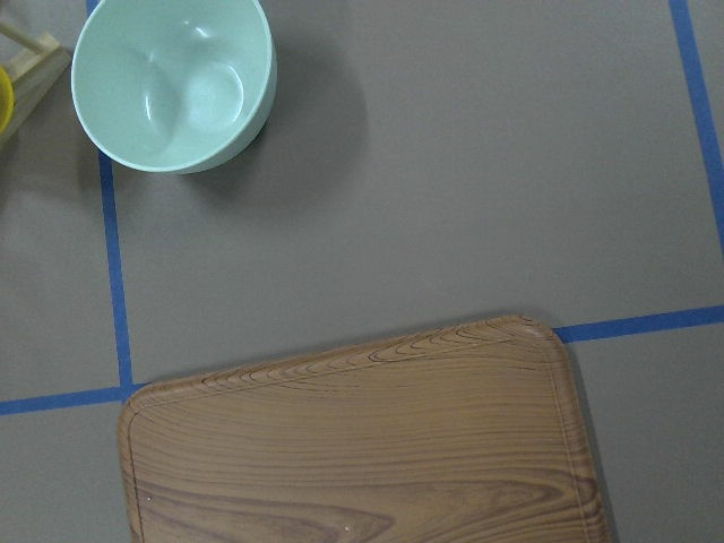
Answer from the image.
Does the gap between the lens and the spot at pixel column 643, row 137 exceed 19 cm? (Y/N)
Y
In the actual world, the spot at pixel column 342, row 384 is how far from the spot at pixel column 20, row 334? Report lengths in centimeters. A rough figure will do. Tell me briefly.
Somewhere around 25 cm.
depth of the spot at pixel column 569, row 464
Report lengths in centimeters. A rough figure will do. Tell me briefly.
Depth: 31 cm.
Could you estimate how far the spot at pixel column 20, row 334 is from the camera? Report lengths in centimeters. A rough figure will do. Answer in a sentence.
That's 39 cm.
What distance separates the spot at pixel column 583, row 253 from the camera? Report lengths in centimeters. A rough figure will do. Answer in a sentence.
I'd estimate 33 cm.
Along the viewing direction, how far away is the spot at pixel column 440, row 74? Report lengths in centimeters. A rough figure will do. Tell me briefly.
Roughly 35 cm from the viewpoint.
